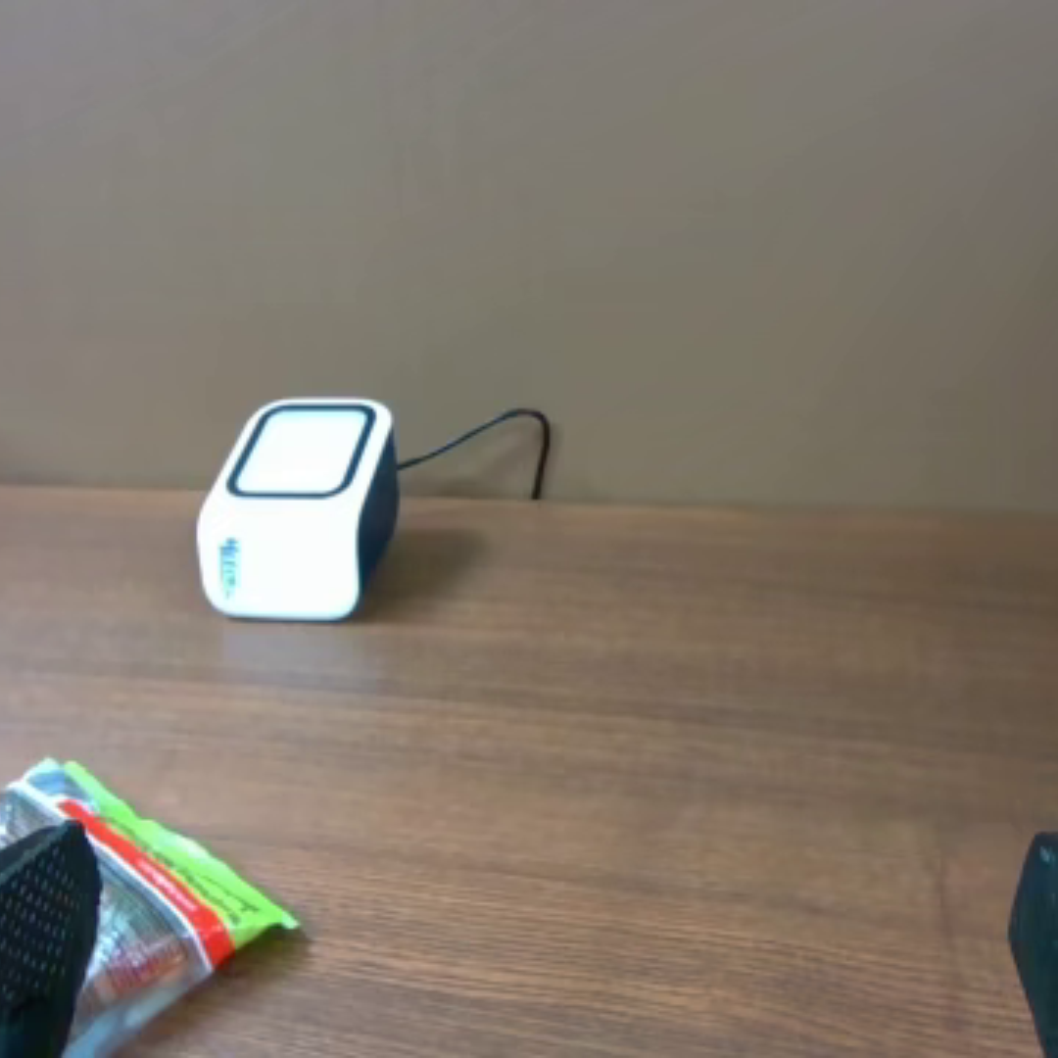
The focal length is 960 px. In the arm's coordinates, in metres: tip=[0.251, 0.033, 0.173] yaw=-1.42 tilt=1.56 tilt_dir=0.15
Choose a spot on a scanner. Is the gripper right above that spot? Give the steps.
Scanner: pixel (301, 506)
Spot straight below the gripper: below the picture
Offset right in the picture ≈ -0.142 m
Offset up in the picture ≈ 0.384 m
Picture right, in the arm's axes = (cos(yaw), sin(yaw)) = (cos(-1.42), sin(-1.42)) = (0.150, -0.989)
Picture up, in the arm's axes = (-sin(yaw), cos(yaw)) = (0.989, 0.150)
Move = offset right × picture right + offset up × picture up = -0.142 × (0.150, -0.989) + 0.384 × (0.989, 0.150) = (0.358, 0.198) m
Goal = tip + move = (0.251, 0.033) + (0.358, 0.198) = (0.609, 0.231) m
Length of the move = √(0.358² + 0.198²) = 0.409 m
Lined up (within 0.02 m)? 0.409 ≥ 0.02, so no
